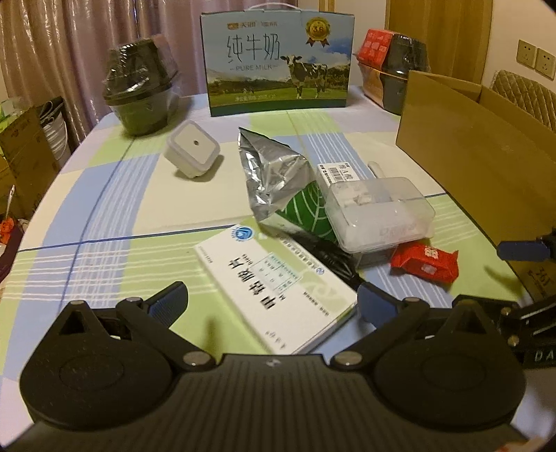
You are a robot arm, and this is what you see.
Input: Depth estimate for the point at (110, 277), please.
Output: about 0.208 m
Input: Which object, the point at (155, 273) or the point at (111, 180), has more distance to the camera?
Output: the point at (111, 180)
Input: In this picture, how far from the camera is the point at (198, 120)?
Output: about 0.443 m
